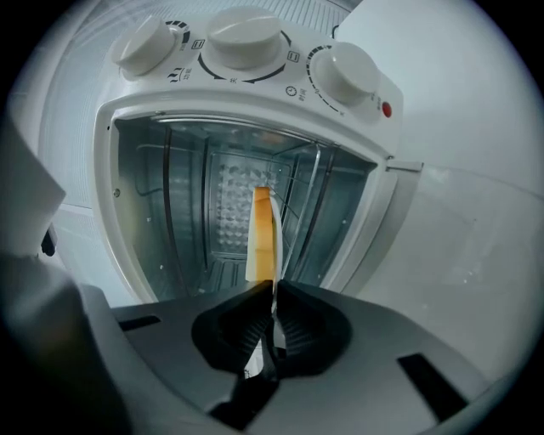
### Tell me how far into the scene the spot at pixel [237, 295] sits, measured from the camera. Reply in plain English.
Depth: 0.071 metres.

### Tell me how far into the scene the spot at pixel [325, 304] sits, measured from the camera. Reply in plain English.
Depth: 0.060 metres.

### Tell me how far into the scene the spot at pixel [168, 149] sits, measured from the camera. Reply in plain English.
Depth: 0.107 metres.

